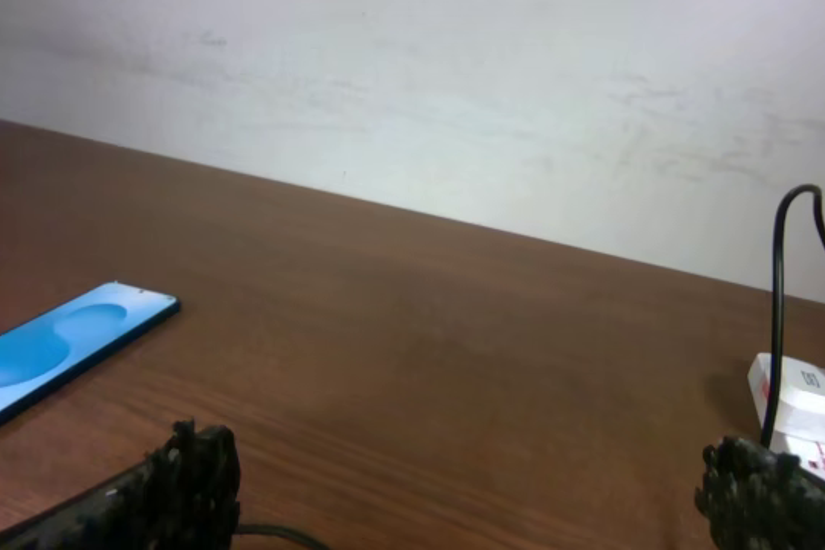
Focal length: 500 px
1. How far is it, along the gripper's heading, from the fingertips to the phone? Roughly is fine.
22cm
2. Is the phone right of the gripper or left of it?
left
